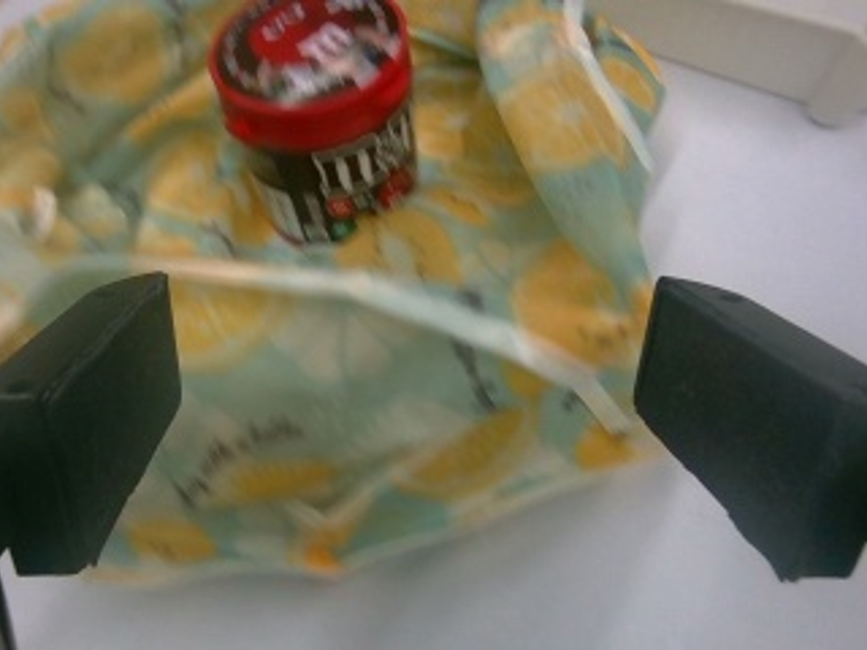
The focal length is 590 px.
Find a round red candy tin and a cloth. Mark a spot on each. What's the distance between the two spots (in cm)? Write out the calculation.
Round red candy tin: at (310, 60), depth ~ 17.8 cm
Cloth: at (410, 356), depth ~ 14.9 cm
Offset across the image ~ 9.3 cm
Depth offset = 17.8 - 14.9 = 2.9 cm
Distance = sqrt(offset across the image**2 + depth offset**2) = sqrt(9.3**2 + 2.9**2) = 9.7 cm
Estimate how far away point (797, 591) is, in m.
0.160
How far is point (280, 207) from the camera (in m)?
0.206
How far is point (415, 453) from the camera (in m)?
0.168
